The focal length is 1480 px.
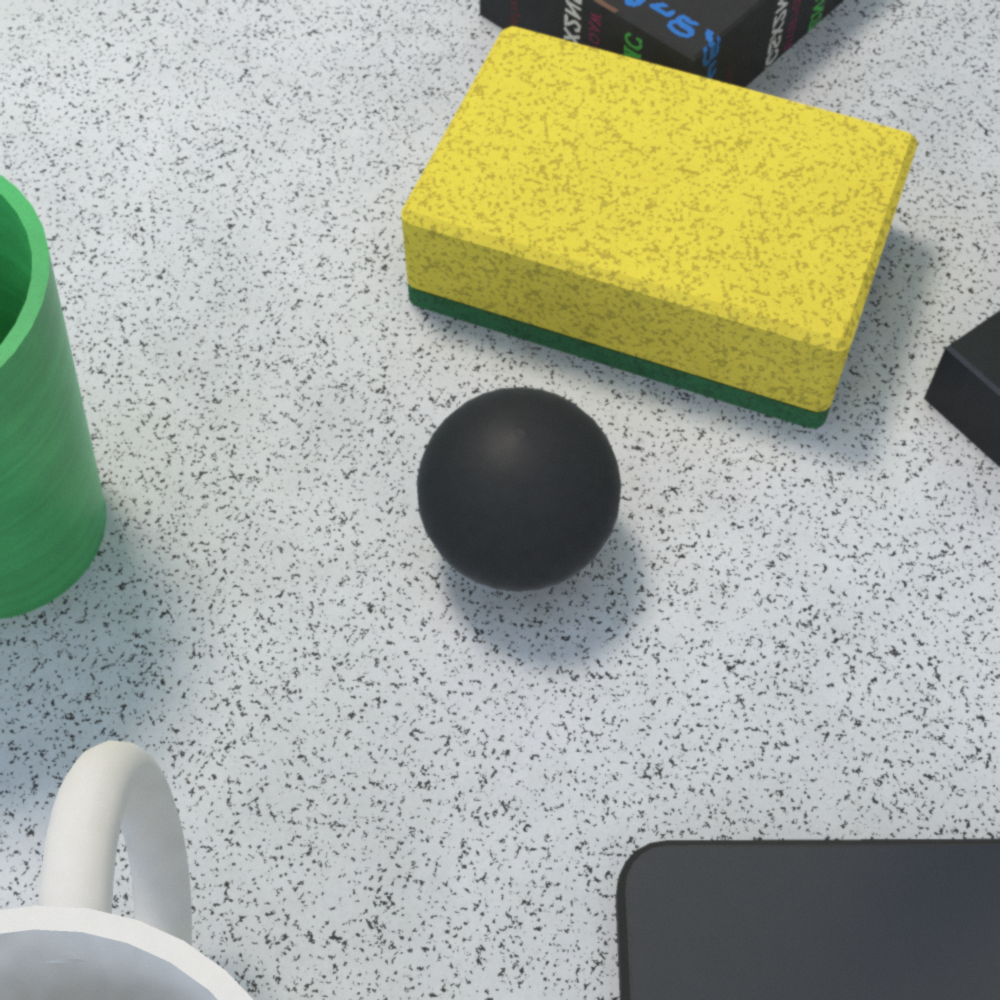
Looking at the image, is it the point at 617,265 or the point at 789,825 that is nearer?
the point at 789,825

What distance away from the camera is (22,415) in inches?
10.35

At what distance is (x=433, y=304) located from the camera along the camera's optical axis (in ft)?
1.170

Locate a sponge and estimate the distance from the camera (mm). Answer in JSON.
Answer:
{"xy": [656, 222], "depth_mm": 331}

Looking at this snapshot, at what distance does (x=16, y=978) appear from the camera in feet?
0.670

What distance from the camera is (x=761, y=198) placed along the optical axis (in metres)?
0.335

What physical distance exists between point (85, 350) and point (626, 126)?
0.458 ft

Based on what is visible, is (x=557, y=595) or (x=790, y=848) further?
(x=557, y=595)

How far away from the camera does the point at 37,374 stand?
26.1cm

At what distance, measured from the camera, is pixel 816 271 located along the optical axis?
0.324m

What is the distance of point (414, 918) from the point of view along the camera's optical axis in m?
0.285

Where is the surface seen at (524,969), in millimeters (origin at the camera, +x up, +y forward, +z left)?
(-89, 280, -5)

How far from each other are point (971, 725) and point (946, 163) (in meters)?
0.157

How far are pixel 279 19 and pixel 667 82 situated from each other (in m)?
0.123

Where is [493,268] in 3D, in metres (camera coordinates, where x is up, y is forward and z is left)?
(0.053, 0.336, 0.001)

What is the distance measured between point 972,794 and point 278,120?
0.242 meters

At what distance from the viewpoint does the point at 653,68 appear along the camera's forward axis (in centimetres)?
35.6

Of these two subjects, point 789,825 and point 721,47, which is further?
point 721,47
